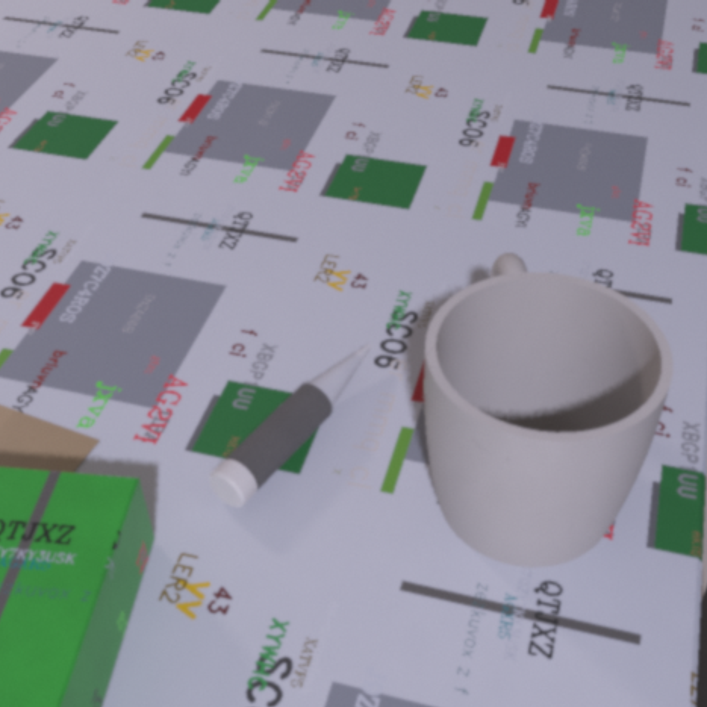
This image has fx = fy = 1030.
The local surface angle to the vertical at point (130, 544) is 0 deg.
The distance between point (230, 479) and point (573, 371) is 12.8 cm.
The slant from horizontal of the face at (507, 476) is 88 deg.
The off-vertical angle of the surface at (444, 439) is 3 deg.
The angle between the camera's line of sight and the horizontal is 44 deg.
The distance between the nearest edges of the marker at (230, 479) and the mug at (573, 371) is 4.5 cm.
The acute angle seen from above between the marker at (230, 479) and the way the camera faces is 36 deg.
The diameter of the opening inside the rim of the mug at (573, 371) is 7.0 cm.
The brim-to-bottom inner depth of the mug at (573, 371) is 7.0 cm.
